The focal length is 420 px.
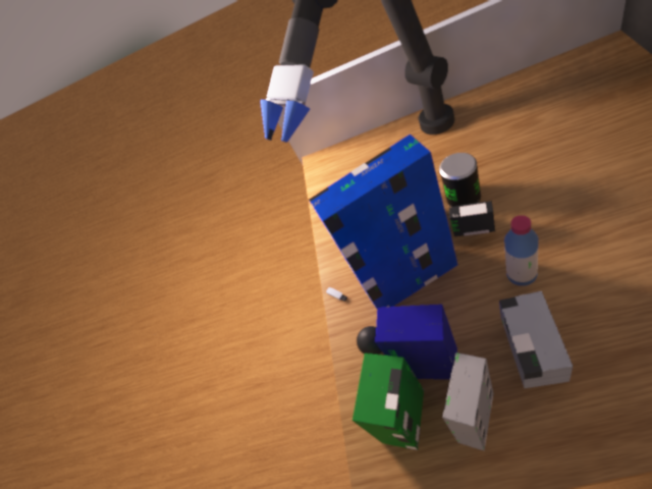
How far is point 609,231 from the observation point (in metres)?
0.778

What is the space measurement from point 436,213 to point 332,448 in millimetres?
1173

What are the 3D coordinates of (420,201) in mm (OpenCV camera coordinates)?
(151, -69, 674)

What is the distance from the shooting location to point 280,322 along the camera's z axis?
6.394 feet

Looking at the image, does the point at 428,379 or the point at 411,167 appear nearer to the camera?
the point at 411,167

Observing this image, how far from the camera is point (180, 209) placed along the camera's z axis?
2.735 m

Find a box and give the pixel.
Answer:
[390, 222]

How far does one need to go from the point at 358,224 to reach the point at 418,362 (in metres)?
0.245

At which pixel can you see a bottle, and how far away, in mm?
(522, 252), 695 mm

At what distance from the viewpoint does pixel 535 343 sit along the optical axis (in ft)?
2.126

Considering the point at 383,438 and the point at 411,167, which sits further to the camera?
the point at 383,438

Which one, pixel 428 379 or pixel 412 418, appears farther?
pixel 428 379

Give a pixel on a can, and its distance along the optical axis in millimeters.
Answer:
(460,179), 842 millimeters

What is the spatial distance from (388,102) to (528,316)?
0.692 meters

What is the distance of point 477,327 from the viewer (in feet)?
2.522

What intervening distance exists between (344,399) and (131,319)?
74.90 inches

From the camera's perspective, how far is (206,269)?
2330mm

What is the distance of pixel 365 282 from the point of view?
758 mm

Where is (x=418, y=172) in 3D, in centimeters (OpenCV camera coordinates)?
(13.8, -10.8, 62.9)

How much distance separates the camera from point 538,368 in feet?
2.059
